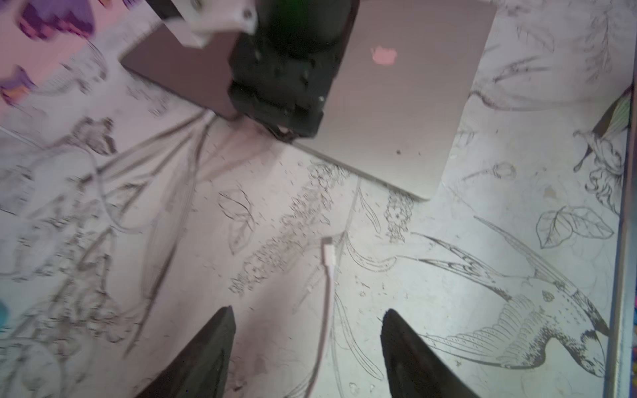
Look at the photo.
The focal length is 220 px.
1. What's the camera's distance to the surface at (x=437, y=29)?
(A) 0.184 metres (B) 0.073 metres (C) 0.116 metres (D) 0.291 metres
(D)
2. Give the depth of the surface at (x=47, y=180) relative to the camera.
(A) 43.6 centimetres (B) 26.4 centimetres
(B)
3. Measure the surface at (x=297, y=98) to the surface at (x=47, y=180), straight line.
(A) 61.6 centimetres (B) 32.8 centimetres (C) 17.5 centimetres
(B)
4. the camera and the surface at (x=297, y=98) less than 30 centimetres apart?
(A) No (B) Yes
(B)
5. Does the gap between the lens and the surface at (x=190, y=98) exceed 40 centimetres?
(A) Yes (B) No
(B)
